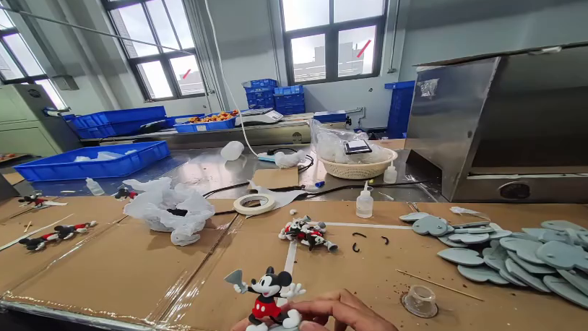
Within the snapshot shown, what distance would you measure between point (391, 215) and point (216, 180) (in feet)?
1.99

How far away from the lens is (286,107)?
9.313ft

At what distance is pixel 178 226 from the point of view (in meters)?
0.44

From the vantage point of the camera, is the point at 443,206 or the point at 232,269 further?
the point at 443,206

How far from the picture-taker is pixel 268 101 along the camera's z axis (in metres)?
2.89

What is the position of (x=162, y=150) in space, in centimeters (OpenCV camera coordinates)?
(-75.1, -11.5, 121.5)

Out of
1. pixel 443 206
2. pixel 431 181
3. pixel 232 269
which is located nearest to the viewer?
pixel 232 269

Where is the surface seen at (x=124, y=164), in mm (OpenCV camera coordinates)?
(-773, -4, 947)

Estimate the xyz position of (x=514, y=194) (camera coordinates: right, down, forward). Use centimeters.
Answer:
(49.6, 9.2, 56.6)

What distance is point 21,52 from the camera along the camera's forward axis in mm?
2844

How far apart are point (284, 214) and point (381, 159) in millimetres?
386

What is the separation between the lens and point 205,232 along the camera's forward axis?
49.1 centimetres

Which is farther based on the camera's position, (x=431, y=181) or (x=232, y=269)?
(x=431, y=181)

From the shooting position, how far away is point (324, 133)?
2.702ft

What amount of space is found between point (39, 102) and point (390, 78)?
138.49 inches

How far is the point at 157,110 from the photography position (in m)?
1.87

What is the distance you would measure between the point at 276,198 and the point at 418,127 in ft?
1.85

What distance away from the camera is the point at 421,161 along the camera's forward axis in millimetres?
764

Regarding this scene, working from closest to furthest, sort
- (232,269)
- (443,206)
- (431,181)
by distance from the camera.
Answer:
(232,269) → (443,206) → (431,181)

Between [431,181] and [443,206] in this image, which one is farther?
[431,181]

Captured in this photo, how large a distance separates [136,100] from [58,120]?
2510 mm

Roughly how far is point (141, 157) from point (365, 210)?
1.09m

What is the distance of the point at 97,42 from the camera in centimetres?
296.1
